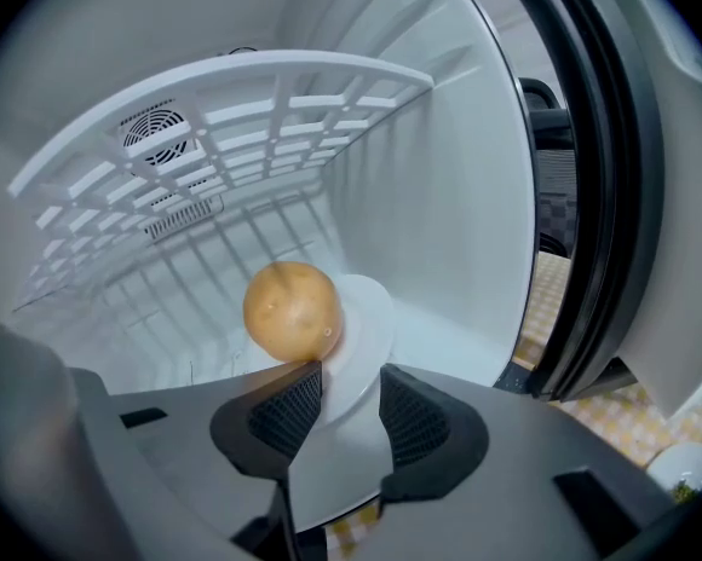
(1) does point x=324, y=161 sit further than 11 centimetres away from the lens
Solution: yes
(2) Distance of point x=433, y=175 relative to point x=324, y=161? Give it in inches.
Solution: 5.1 inches
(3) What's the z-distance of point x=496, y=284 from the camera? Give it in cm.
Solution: 9.3 centimetres
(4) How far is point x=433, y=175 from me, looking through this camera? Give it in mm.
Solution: 96 millimetres
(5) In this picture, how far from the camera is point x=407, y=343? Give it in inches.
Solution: 5.6 inches
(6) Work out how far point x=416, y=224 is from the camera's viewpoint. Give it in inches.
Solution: 4.9 inches
